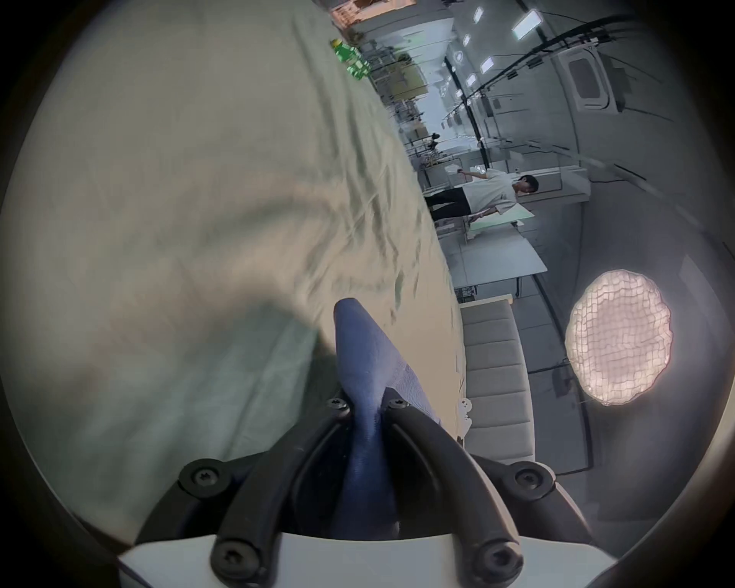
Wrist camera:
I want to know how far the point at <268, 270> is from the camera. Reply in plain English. Around 5.8 inches.
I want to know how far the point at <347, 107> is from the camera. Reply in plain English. Around 13.2 inches.
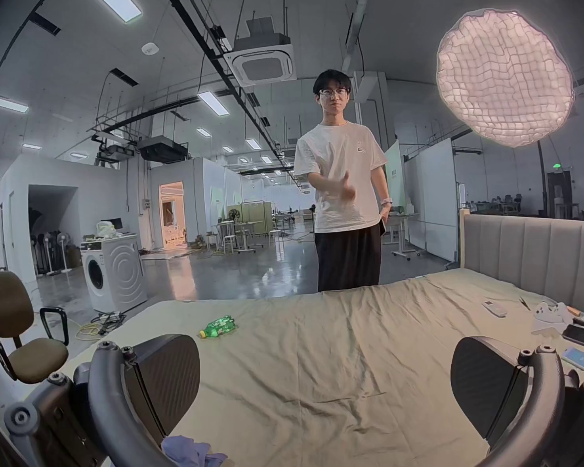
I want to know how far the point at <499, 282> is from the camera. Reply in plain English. Around 32.1 inches.
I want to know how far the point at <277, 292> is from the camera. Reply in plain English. Around 112.2 inches.
